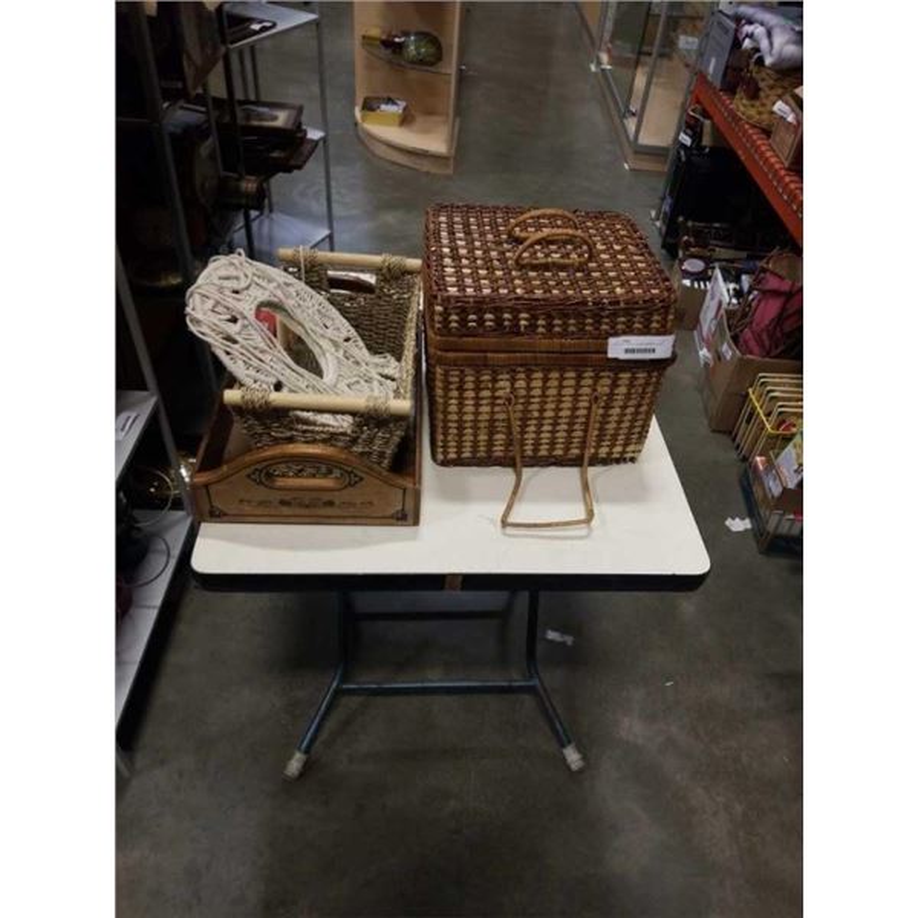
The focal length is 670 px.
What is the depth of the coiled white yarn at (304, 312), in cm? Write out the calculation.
Opposite edges: (207, 264), (393, 400)
Physical size ~ 36.6 cm
Apparent size = sqrt((393 - 207)**2 + (400 - 264)**2) = 230 px
Depth = focal length * physical size / apparent size = 670 * 36.6 / 230 = 106.6 cm
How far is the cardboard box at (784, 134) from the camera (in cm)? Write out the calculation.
Opposite edges: (799, 86), (798, 172)
Physical size ~ 30.0 cm
Apparent size = sqrt((799 - 798)**2 + (172 - 86)**2) = 86 px
Depth = focal length * physical size / apparent size = 670 * 30.0 / 86 = 233.7 cm
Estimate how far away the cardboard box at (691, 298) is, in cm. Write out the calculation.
Opposite edges: (695, 257), (692, 330)
Physical size ~ 33.5 cm
Apparent size = sqrt((695 - 692)**2 + (330 - 257)**2) = 73 px
Depth = focal length * physical size / apparent size = 670 * 33.5 / 73 = 307.5 cm
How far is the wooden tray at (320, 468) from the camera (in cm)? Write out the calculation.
Opposite edges: (190, 472), (421, 475)
Physical size ~ 36.4 cm
Apparent size = sqrt((421 - 190)**2 + (475 - 472)**2) = 231 px
Depth = focal length * physical size / apparent size = 670 * 36.4 / 231 = 105.6 cm
